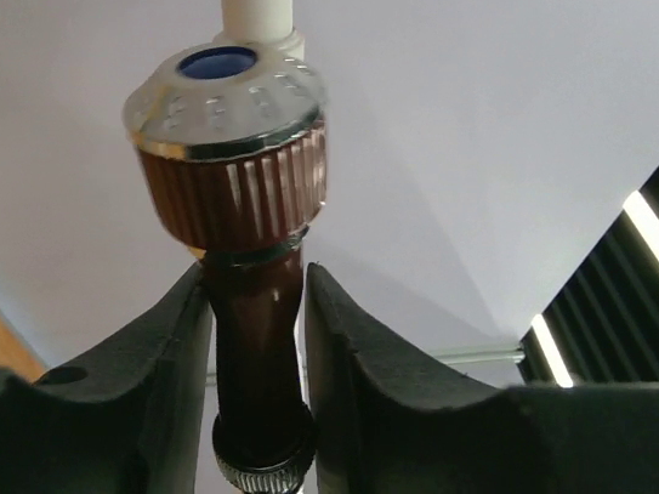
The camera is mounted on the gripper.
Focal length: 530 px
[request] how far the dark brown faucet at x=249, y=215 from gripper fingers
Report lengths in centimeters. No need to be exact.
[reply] 6 centimeters
